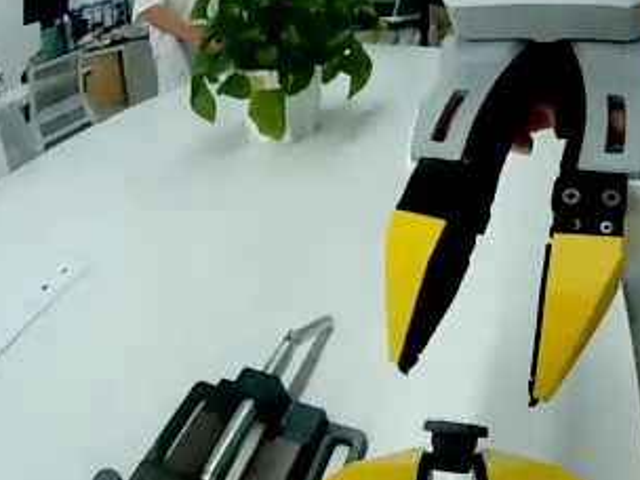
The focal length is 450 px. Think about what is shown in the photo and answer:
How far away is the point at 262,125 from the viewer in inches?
27.58

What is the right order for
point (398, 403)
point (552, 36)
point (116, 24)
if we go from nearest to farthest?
point (552, 36) → point (398, 403) → point (116, 24)

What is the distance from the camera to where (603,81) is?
12.5cm

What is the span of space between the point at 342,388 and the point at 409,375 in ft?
0.164

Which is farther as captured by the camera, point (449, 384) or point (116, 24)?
point (116, 24)

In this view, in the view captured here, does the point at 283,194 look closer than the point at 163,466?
No

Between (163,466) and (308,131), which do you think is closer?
(163,466)

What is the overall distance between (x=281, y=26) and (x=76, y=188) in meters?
0.442

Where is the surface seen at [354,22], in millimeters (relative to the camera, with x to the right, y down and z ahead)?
(39, -357, 674)

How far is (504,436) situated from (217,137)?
0.720 metres

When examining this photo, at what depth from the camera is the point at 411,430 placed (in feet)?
0.879

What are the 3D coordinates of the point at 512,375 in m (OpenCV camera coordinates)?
(0.137, 0.100, 0.292)

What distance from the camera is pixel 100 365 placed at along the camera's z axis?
351mm

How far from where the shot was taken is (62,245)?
1.781 ft

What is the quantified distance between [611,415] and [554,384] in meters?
0.210

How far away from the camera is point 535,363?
0.108 metres

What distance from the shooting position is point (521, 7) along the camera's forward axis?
133mm

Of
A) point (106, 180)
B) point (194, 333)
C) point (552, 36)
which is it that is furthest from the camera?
point (106, 180)

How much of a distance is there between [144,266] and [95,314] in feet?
0.277

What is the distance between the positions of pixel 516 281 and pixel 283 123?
18.12 inches

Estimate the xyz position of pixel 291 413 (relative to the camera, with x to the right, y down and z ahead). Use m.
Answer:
(-0.022, 0.106, 0.264)

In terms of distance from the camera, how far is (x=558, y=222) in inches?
4.50

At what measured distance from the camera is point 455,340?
332 millimetres
